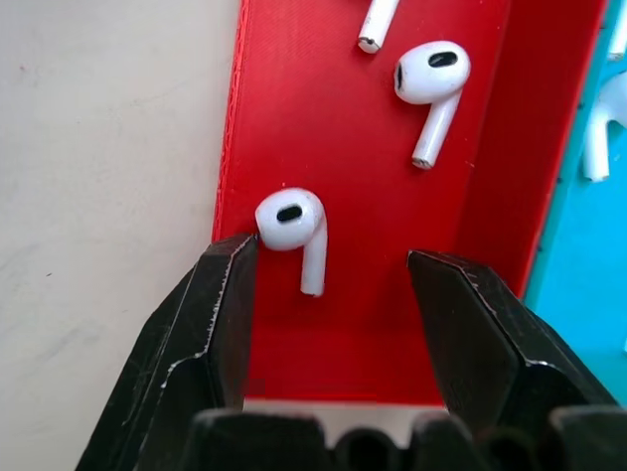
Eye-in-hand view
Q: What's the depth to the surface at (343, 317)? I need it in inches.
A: About 4.4 in from the camera.
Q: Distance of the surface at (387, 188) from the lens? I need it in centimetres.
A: 10.9 cm or so.
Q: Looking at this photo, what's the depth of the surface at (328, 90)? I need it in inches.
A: That's 4.0 in.
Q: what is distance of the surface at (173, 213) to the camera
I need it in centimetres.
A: 10.7 cm from the camera.
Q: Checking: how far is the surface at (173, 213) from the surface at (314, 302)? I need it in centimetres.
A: Around 4.6 cm, point to point.
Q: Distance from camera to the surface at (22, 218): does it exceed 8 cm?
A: Yep
